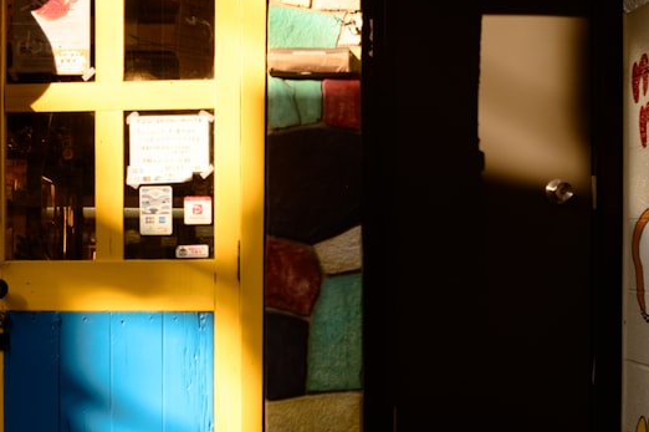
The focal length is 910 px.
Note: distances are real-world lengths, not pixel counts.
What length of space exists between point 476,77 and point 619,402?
1499 mm

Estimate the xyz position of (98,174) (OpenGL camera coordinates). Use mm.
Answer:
(-921, 166, -3758)

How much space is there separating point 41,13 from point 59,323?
50.6 inches

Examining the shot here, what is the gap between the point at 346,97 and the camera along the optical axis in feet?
11.9

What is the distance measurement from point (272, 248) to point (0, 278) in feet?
3.69

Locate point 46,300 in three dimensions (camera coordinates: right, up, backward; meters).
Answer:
(-1.13, -0.35, -3.73)

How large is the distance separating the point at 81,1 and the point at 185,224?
103 centimetres

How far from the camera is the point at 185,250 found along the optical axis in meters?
3.73

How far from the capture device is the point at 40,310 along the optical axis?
3.73m

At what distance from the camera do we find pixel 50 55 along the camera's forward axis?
151 inches

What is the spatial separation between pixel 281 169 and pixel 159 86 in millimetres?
618

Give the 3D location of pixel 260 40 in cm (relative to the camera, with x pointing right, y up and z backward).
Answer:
(-26, 70, -369)

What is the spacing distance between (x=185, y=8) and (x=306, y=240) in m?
1.09

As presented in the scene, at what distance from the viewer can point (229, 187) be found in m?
3.70

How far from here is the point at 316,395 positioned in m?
3.59

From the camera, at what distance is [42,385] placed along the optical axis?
12.2 ft

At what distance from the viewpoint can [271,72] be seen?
3.65m

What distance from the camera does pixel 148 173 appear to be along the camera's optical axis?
3748 mm
